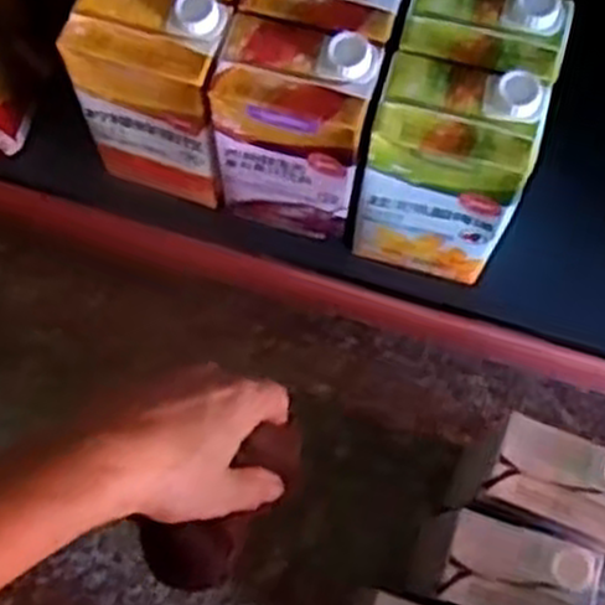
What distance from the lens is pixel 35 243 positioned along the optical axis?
870 millimetres

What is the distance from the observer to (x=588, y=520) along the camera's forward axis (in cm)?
63.7

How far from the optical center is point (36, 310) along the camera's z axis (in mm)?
859

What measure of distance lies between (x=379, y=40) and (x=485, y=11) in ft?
0.219

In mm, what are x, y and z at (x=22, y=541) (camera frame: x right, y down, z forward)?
(-108, 91, 383)

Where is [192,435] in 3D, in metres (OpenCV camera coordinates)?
(-0.048, 0.058, 0.435)

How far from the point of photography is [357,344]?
85.8cm

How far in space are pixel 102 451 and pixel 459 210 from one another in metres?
0.306

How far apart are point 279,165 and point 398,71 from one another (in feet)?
0.361

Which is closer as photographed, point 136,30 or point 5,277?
point 136,30

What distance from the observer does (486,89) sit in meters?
0.563

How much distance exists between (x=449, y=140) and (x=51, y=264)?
0.438 metres

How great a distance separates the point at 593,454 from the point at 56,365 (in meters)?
0.456

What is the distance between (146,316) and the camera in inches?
33.87

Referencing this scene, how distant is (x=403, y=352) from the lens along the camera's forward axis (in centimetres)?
85.8

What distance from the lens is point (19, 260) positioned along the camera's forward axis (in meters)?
0.869

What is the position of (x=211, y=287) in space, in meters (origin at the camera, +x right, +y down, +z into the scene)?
(-0.081, -0.015, 0.865)

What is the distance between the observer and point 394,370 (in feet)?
2.811

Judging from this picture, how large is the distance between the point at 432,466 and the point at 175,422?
44.4 centimetres
